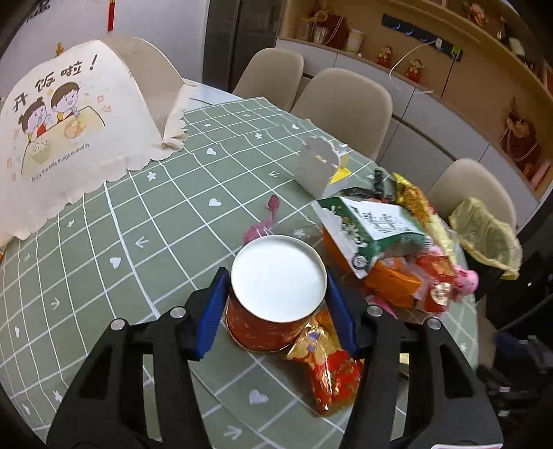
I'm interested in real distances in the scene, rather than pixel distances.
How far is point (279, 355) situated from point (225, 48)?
180.6cm

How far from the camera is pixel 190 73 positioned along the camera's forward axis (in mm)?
1461

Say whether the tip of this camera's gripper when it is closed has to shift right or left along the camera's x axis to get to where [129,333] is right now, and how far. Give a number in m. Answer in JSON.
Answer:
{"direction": "left", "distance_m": 0.057}

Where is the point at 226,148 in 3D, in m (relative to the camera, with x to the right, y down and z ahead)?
(-0.077, -0.116, 0.325)

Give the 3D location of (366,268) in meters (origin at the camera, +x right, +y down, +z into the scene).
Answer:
(0.065, 0.034, 0.136)

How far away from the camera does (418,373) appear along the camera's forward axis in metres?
0.046

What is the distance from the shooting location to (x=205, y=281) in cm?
18.4

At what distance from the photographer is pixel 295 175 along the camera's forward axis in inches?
11.69

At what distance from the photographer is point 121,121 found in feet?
0.786

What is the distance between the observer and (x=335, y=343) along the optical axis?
0.145 m

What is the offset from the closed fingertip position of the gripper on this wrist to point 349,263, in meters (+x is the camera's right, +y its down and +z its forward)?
(0.054, -0.004, 0.013)

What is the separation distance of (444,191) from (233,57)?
157.4cm

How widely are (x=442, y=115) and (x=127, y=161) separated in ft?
3.519

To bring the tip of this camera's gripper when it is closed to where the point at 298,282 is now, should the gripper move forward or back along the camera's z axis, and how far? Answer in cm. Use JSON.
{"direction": "back", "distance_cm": 2.2}

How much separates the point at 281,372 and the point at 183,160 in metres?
0.298

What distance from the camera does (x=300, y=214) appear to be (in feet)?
0.852

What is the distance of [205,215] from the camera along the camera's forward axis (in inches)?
9.17

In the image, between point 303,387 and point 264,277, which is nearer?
point 264,277

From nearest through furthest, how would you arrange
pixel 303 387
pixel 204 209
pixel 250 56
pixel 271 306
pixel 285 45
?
pixel 271 306
pixel 303 387
pixel 204 209
pixel 285 45
pixel 250 56

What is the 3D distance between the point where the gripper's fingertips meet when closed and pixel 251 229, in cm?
9.8

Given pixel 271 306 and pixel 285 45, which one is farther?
pixel 285 45

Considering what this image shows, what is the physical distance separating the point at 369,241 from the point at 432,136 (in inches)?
36.53

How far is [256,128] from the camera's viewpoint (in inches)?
15.26

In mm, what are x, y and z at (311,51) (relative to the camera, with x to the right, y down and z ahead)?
(198, -900, 857)

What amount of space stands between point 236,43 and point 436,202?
1.569 metres

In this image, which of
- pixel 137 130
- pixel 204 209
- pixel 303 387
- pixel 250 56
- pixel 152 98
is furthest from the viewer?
pixel 250 56

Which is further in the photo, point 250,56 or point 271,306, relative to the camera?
point 250,56
